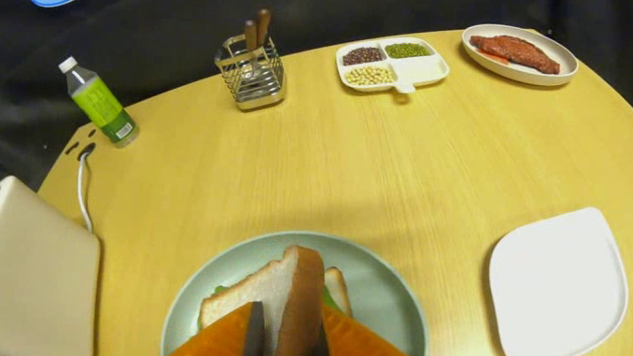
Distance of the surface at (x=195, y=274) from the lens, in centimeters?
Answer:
I'd say 22.1 cm.
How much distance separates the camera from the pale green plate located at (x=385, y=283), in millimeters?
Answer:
It's roughly 210 mm from the lens.
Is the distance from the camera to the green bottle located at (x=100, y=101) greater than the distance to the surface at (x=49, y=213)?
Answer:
yes
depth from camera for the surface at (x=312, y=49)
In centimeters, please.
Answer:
Somewhere near 59.5 cm.
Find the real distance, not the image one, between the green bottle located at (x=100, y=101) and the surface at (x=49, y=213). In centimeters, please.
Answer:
Close to 28.8 cm.
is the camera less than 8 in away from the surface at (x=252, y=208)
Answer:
no
